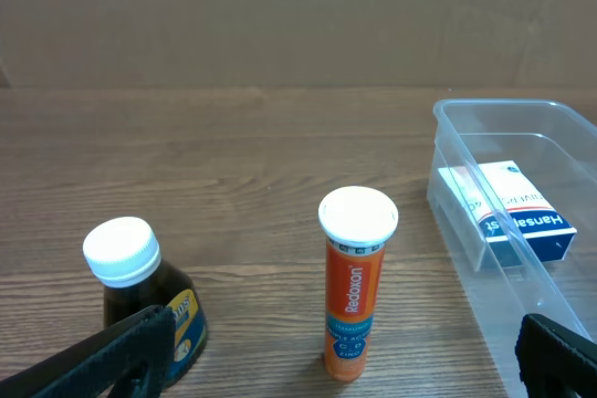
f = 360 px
Is the dark bottle at (139,289) inside a full-height crop that spans from the image's left edge to the gripper? -> Yes.
With x increasing rightward, is the step dx from the image centre to the dark bottle at (139,289) positive? -> No.
